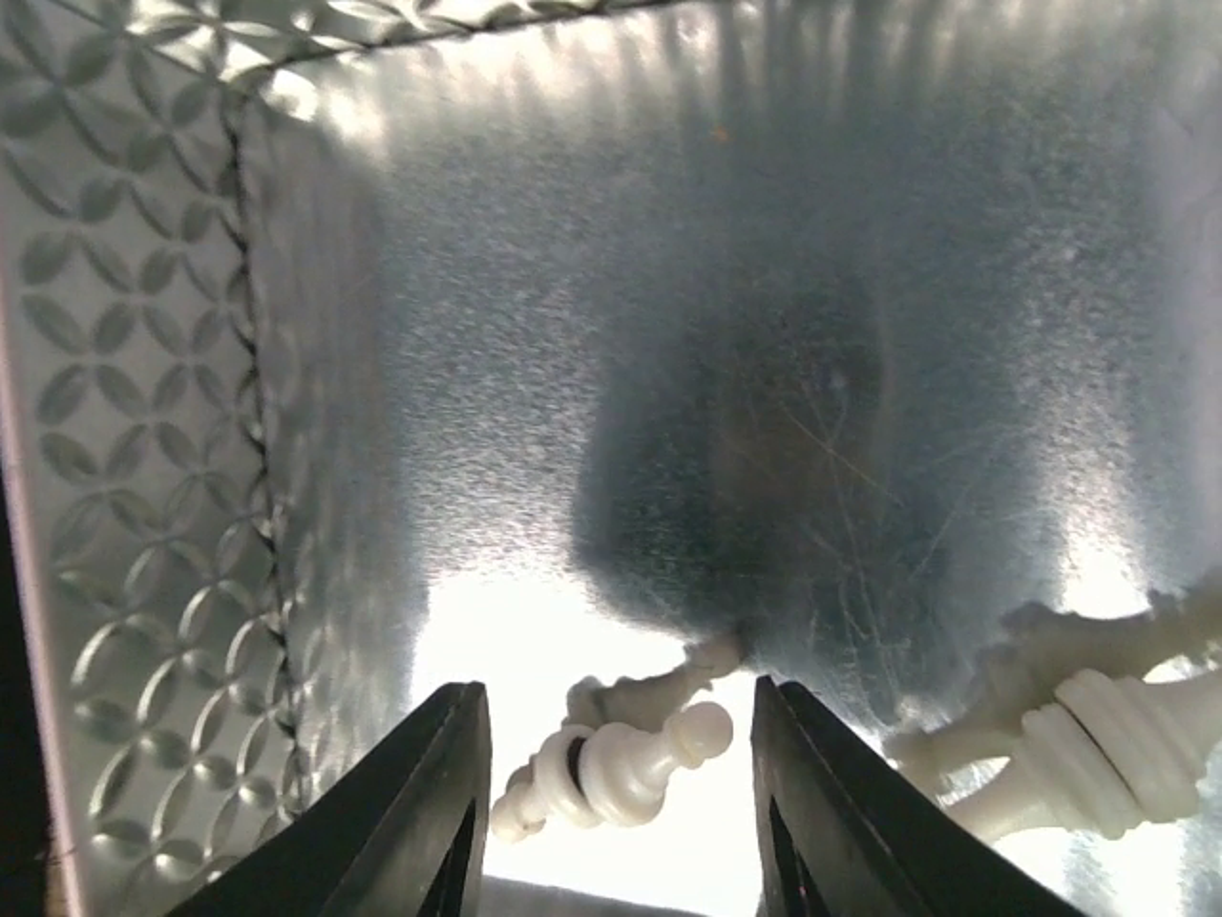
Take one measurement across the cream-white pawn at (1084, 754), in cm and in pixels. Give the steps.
Physical size ~ 2.0 cm
Endpoints: (1082, 673), (1087, 830)
Size in the image = sqrt((1087 - 1082)**2 + (830 - 673)**2) = 157 px
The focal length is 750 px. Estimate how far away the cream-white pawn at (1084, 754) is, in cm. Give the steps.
Depth = focal length * physical size / size in the image = 750 * 2.0 / 157 = 9.6 cm
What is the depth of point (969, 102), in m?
0.102
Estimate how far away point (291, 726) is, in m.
0.136
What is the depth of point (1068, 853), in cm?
11.1
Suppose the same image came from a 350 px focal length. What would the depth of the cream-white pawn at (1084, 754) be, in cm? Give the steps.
Depth = focal length * physical size / size in the image = 350 * 2.0 / 157 = 4.5 cm
